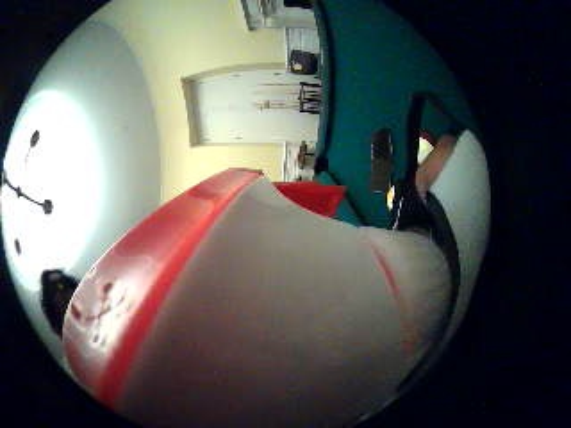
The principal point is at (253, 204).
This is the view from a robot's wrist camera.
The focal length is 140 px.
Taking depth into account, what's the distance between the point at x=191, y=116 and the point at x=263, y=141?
~1.59 m
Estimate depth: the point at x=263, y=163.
~2.47 m
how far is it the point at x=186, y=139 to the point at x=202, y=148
~0.43 m
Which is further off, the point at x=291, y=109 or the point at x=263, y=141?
the point at x=263, y=141
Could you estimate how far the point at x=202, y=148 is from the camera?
~2.59 m
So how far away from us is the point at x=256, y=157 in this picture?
~2.47 m
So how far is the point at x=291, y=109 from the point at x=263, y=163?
~1.15 m
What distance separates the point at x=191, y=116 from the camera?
~2.41 m
